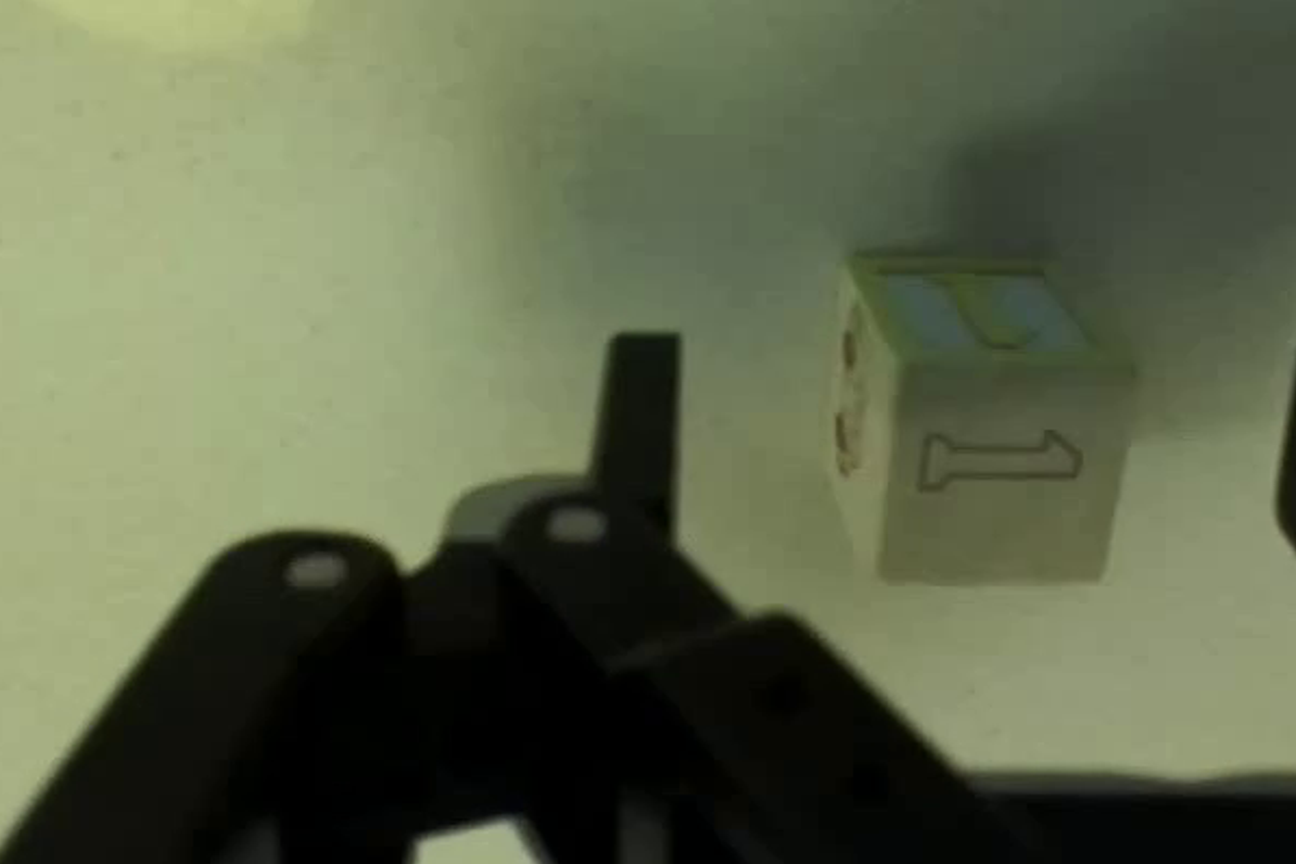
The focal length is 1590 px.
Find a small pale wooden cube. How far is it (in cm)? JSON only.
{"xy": [984, 383], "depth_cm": 17.7}
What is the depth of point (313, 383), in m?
0.201
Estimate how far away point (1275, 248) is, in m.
0.207
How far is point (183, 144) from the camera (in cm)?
18.7
